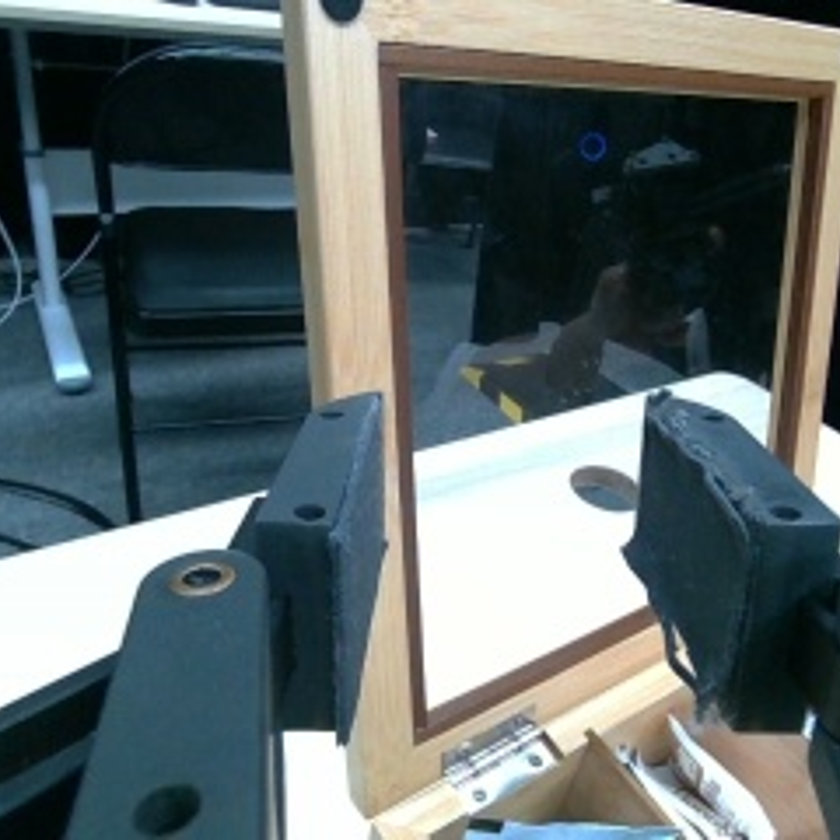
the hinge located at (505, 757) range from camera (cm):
24.6
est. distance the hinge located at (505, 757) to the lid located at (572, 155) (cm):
18.7
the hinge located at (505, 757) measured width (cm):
1.9
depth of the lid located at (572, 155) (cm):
21.3
